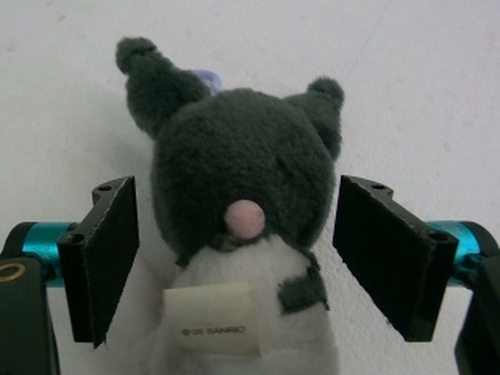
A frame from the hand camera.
(1) I'm curious how wide the sewn paper label near 210,310 is.
Solution: 18 millimetres
(2) Does the sewn paper label near 210,310 or the toy near 246,152 sit farther from the camera?
Solution: The toy
